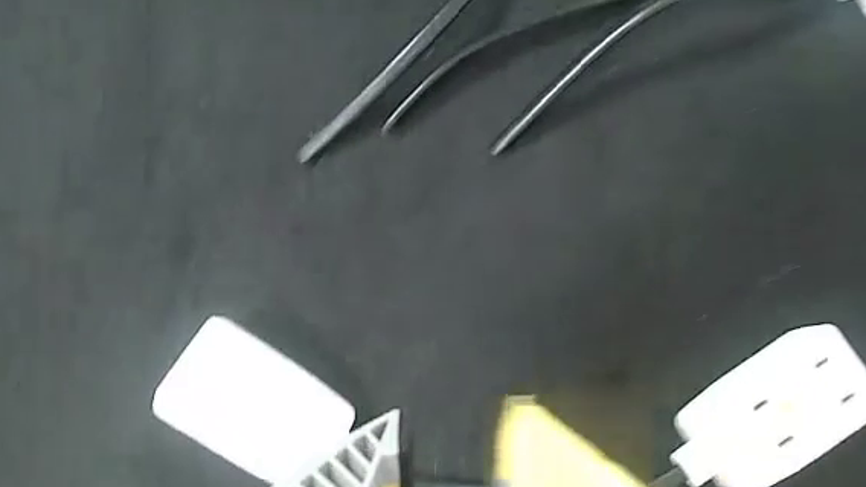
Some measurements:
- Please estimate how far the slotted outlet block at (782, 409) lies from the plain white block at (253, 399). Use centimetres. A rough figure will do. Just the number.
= 15
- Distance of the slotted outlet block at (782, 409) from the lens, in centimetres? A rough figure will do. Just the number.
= 19
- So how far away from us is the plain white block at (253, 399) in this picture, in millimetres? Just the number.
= 198
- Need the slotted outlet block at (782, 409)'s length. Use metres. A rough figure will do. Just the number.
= 0.06
